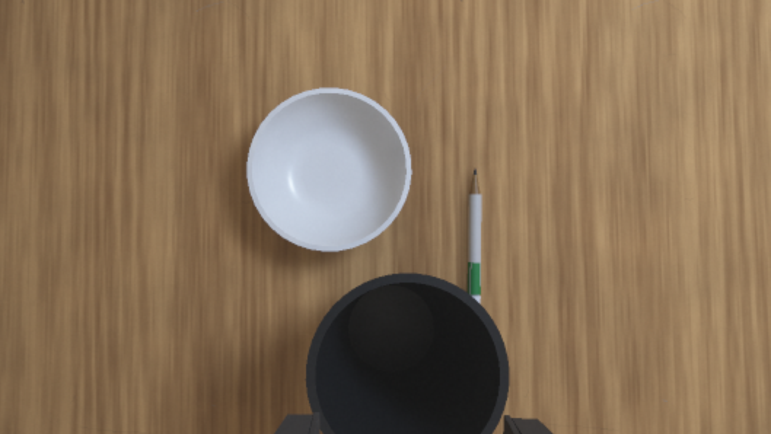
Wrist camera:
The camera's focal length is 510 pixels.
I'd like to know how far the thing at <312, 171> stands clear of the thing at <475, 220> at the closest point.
4.7 centimetres
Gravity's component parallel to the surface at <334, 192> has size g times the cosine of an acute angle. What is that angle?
90 deg
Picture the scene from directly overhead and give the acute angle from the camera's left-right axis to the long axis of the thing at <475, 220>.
89 deg
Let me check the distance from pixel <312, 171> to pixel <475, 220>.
10.9 centimetres
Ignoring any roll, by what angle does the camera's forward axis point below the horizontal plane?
86 deg
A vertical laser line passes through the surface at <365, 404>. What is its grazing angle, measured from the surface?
6 deg
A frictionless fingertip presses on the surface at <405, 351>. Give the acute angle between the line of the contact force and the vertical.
0 deg
